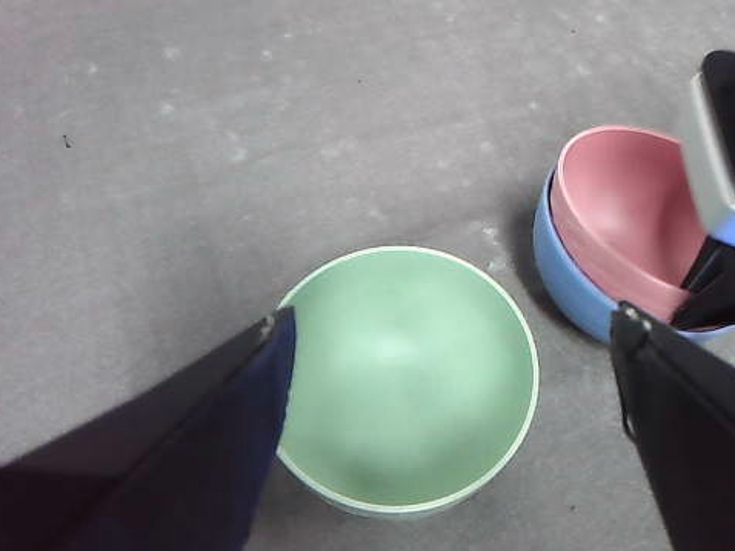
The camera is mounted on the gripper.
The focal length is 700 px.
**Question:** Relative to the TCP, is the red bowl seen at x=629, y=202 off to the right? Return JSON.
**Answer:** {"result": true}

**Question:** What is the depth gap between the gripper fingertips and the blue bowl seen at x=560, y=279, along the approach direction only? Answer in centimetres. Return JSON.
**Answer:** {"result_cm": 26.1}

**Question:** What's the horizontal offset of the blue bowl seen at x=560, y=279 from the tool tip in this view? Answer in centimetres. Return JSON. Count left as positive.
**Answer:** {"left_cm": -6.3}

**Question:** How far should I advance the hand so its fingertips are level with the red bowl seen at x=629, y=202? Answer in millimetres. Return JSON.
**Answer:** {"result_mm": 340}

